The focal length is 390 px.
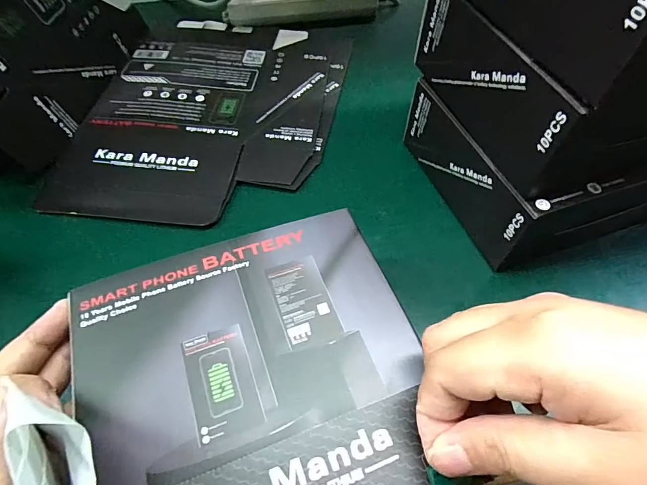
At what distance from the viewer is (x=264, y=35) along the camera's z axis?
467 mm

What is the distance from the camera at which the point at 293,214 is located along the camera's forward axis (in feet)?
1.05

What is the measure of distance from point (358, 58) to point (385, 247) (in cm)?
26.6

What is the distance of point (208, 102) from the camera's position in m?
0.40

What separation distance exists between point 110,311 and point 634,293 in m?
0.35

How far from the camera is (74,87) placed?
37.6cm

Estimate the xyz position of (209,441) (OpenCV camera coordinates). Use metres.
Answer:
(-0.048, 0.084, 0.165)

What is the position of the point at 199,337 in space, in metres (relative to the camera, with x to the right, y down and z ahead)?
(-0.061, 0.046, 0.191)

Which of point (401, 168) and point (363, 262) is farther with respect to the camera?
point (401, 168)

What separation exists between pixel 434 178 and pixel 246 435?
258 mm

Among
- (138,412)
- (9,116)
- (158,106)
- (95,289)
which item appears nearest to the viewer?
(138,412)

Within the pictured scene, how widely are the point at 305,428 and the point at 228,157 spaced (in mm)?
253

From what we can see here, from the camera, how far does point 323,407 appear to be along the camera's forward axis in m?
0.17

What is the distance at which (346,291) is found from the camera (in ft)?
0.68

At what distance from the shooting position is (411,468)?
0.529ft

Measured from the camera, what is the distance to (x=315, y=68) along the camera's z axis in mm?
431

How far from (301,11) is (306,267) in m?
0.40

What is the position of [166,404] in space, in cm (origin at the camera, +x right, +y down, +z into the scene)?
(-6.9, 7.2, 17.3)

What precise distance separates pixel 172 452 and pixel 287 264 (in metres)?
0.10

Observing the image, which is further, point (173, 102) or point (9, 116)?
point (173, 102)

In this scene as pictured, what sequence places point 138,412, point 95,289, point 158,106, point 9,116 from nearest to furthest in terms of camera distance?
point 138,412 < point 95,289 < point 9,116 < point 158,106

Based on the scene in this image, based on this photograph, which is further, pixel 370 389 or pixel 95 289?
pixel 95 289

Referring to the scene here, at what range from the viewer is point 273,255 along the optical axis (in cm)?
21.7
